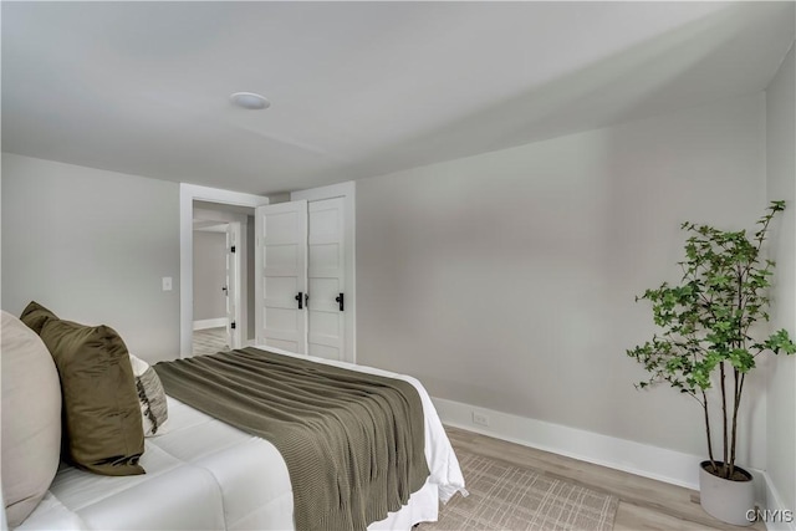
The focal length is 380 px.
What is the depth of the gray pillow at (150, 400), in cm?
146.2
